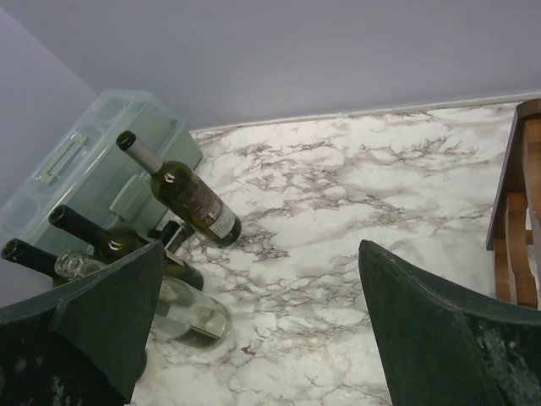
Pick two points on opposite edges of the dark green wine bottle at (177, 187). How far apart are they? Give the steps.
Real size ≈ 7.0 cm
Opposite edges: (162, 203), (193, 172)
Size in pixels = sqrt((193 - 162)^2 + (203 - 172)^2) = 44 px
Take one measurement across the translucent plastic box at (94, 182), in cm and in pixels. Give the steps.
Real size ≈ 26.0 cm
Opposite edges: (55, 148), (148, 229)
Size in pixels = sqrt((148 - 55)^2 + (229 - 148)^2) = 123 px
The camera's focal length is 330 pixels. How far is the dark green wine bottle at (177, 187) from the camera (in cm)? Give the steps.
Depth = focal length * real size / size in pixels = 330 * 7.0 / 44 = 52.5 cm
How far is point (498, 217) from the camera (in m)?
0.394
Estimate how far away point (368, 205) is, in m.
0.580
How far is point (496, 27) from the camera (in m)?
0.503
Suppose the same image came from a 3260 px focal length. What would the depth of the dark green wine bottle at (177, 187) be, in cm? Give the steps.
Depth = focal length * real size / size in pixels = 3260 * 7.0 / 44 = 518.6 cm
